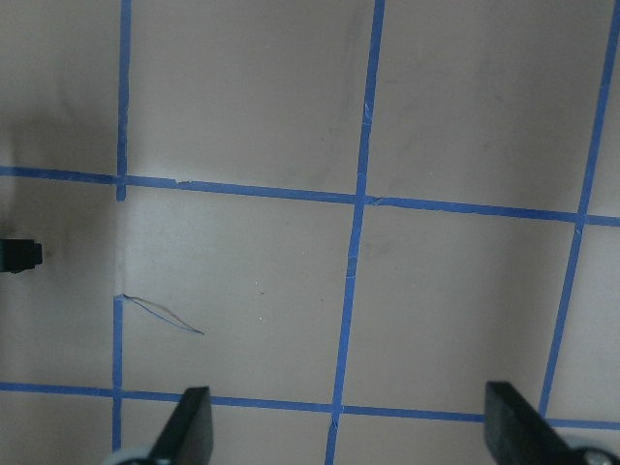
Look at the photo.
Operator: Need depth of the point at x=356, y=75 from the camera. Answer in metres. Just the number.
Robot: 0.448
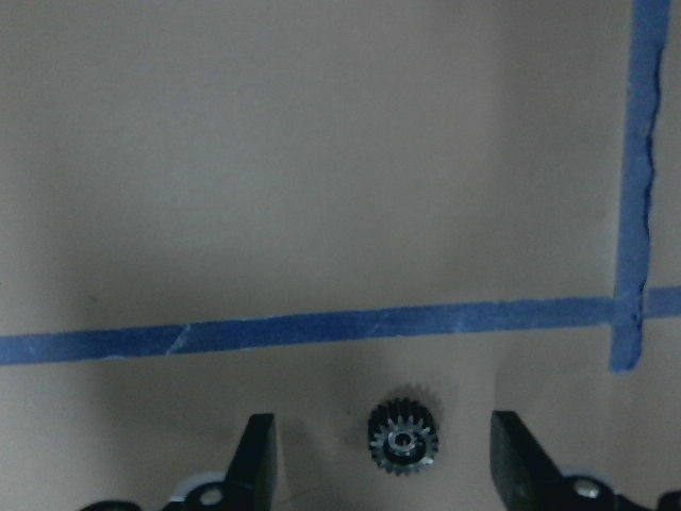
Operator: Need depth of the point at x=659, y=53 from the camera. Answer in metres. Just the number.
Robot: 0.133
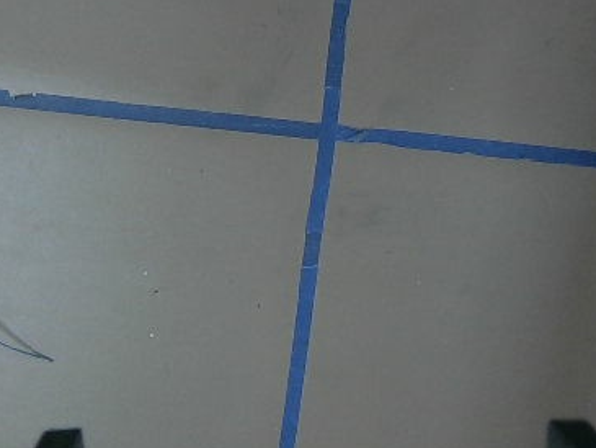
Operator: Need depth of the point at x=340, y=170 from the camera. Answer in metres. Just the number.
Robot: 0.463
